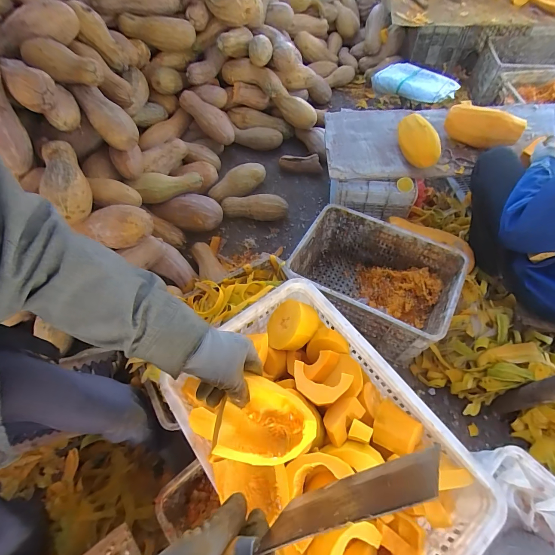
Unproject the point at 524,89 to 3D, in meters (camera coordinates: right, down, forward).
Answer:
(1.411, -1.075, 1.749)

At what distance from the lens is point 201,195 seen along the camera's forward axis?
1516mm

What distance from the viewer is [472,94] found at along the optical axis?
209.4 centimetres

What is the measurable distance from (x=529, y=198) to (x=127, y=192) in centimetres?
138.2

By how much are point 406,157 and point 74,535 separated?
5.461 ft

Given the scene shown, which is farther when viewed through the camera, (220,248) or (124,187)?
(220,248)

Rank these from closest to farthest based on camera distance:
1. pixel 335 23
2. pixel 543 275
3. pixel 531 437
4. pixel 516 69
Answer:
pixel 543 275
pixel 531 437
pixel 516 69
pixel 335 23

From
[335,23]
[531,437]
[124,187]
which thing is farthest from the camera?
[335,23]

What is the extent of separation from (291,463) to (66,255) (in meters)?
0.44

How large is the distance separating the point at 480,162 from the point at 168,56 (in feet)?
5.51

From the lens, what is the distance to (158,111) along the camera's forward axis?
67.81 inches

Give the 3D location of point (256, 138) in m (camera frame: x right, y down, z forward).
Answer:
(-0.126, -0.842, 1.857)

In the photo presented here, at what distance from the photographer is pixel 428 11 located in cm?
169.7

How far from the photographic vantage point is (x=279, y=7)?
170.9cm

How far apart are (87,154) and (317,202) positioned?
1081mm

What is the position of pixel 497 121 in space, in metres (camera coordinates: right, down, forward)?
(0.816, -0.578, 1.138)

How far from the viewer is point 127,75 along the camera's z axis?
1.50m

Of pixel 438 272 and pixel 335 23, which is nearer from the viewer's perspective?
pixel 438 272

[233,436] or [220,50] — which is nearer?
[233,436]

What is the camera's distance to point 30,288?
0.32m

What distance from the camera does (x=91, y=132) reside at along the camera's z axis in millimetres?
1310

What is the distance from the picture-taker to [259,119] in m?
1.82

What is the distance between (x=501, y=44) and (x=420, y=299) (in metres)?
1.91
